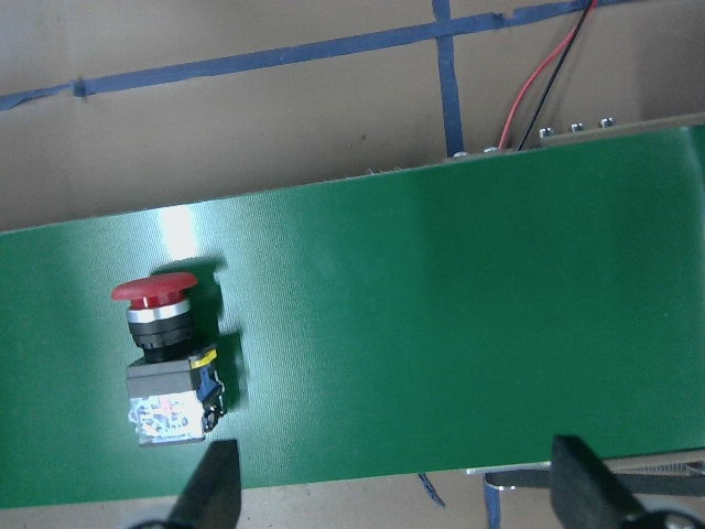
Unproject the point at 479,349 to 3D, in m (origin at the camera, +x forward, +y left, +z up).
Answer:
(0.252, -0.061, -0.042)

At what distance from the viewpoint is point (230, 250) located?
261 millimetres

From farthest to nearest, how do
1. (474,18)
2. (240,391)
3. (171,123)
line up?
(171,123) → (474,18) → (240,391)

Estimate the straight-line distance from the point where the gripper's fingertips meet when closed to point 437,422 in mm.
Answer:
103

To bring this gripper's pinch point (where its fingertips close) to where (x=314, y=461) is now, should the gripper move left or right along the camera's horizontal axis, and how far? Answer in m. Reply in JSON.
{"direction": "left", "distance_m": 0.032}

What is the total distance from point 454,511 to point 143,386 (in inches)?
8.38

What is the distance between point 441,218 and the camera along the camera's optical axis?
0.25 m

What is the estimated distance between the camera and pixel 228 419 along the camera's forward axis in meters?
0.27

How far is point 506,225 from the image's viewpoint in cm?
24.6

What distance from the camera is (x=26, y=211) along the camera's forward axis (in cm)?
34.4

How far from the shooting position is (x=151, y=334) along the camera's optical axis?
247 mm

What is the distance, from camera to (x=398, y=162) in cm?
31.8

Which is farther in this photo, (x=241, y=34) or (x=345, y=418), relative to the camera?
(x=241, y=34)

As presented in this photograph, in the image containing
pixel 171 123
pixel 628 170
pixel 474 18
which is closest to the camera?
pixel 628 170

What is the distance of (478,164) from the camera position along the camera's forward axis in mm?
243

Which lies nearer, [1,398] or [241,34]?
[1,398]

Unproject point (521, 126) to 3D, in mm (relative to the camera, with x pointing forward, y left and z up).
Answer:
(308, -100, 83)

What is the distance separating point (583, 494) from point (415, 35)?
270 mm

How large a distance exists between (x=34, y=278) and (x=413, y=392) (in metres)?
0.21

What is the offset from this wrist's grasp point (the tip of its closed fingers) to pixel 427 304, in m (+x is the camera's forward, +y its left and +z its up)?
(0.093, -0.024, 0.038)

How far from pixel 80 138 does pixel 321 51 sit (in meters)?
0.17

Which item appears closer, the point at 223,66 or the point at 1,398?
the point at 1,398

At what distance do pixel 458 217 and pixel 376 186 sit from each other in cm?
4.3

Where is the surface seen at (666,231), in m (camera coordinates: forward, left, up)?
(0.239, -0.146, 0.015)

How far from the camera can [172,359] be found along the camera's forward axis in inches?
9.59

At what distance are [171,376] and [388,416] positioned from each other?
108 mm

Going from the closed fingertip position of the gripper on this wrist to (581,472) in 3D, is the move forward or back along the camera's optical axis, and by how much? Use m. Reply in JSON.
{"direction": "back", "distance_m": 0.035}
